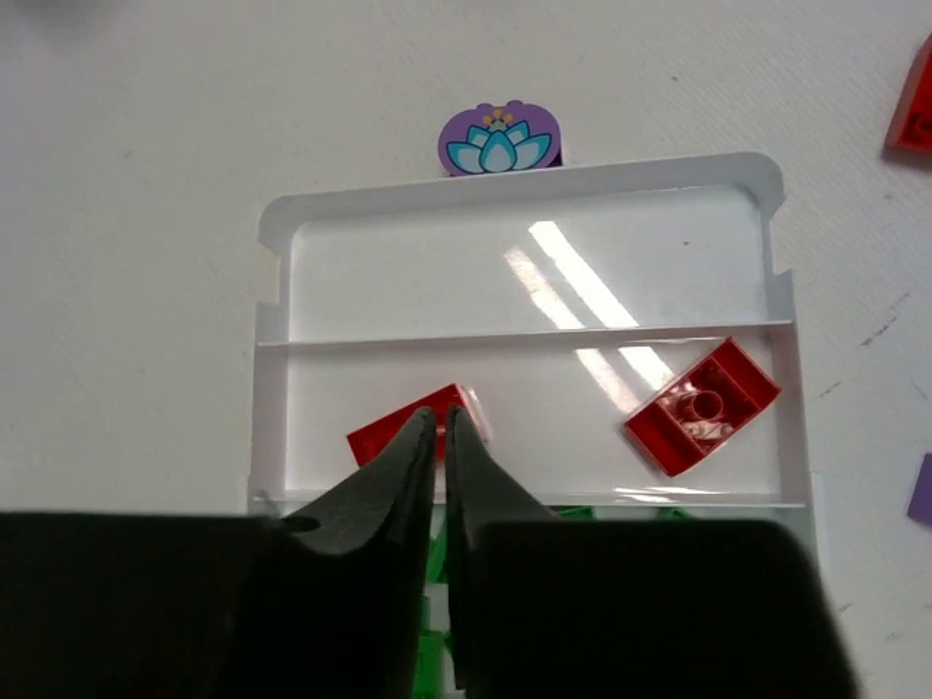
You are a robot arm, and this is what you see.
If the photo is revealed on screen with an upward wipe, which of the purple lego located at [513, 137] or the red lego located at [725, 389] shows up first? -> the red lego
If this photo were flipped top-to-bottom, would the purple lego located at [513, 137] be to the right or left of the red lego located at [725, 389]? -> left
